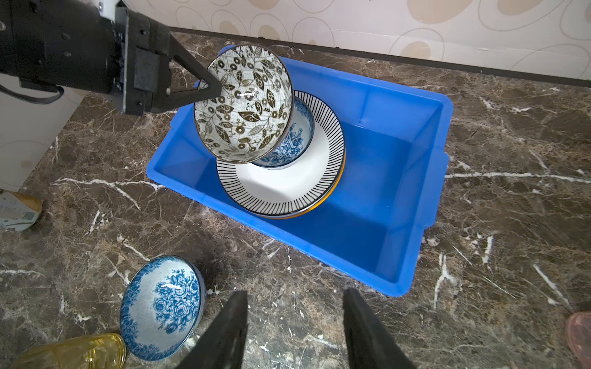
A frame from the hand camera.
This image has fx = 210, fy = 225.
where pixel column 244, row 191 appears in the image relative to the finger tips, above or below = above
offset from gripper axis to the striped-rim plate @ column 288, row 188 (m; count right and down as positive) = -0.01, 0.07
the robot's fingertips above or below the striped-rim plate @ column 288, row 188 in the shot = below
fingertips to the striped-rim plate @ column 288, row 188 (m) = 0.23
